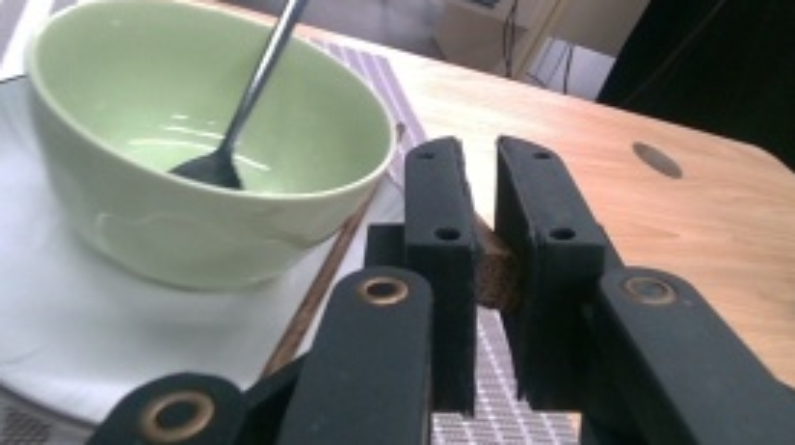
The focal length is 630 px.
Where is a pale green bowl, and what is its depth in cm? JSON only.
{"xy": [140, 62], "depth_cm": 23.8}
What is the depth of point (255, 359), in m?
0.21
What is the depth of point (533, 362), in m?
0.08
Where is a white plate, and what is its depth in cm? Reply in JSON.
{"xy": [59, 325], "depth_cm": 18.9}
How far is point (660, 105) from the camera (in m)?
1.60
